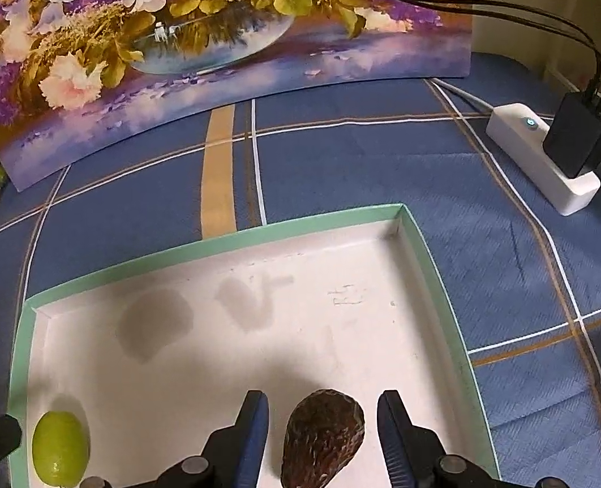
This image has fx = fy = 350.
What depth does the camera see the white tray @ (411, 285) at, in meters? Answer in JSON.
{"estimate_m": 0.205}
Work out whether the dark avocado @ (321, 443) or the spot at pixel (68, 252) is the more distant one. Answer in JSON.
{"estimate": "spot at pixel (68, 252)"}
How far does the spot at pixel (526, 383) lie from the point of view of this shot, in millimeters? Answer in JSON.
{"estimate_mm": 162}
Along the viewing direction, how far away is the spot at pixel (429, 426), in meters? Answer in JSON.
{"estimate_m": 0.157}
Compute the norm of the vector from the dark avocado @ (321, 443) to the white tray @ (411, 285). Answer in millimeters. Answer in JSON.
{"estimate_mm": 111}
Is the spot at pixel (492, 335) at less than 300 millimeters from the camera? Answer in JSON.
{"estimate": true}
